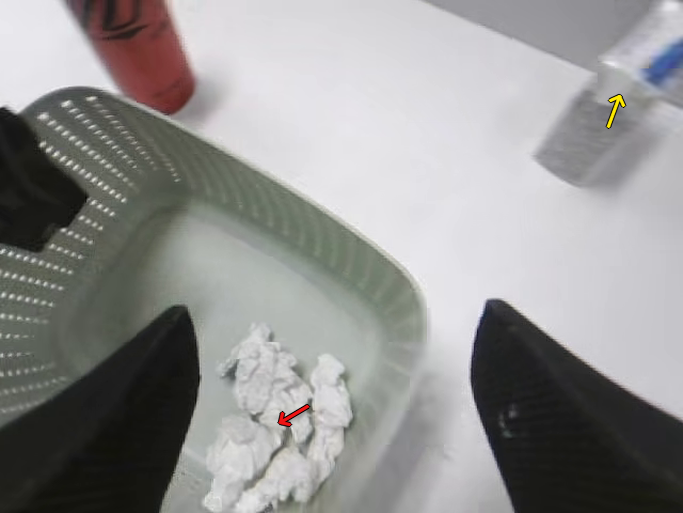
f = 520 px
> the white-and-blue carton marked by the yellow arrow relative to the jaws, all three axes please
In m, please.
0.149 m right, 0.026 m up, 0.176 m forward.
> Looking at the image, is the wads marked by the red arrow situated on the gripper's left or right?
Left.
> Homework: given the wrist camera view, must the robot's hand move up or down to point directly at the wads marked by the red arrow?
Down.
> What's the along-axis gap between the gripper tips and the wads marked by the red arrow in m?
Roughly 0.131 m.
